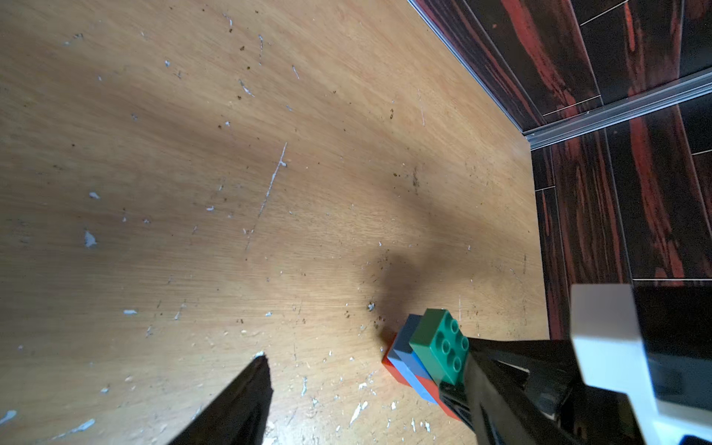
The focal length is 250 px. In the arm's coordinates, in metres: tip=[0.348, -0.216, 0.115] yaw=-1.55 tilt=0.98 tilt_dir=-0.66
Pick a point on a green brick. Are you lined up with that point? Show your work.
Green brick: at (438, 342)
Where the gripper would land if it went straight down: (364, 366)
Error right in the image: about 0.086 m
Error up in the image: about -0.006 m (measured parallel to the ground, though from here the point appears above the landing spot)
Image right, in the arm's axes = (cos(yaw), sin(yaw)) = (cos(-1.55), sin(-1.55)) = (0.021, -1.000)
Image up, in the arm's axes = (-sin(yaw), cos(yaw)) = (1.000, 0.021)
Move = error right * image right + error up * image up = 0.086 * (0.021, -1.000) + (-0.006) * (1.000, 0.021) = (-0.004, -0.086) m
Goal = tip + move = (0.348, -0.216) + (-0.004, -0.086) = (0.344, -0.302) m
Distance to move = sqrt((-0.004)^2 + (-0.086)^2) = 0.086 m
Lined up (within 0.02 m)? 0.086 >= 0.02, so no
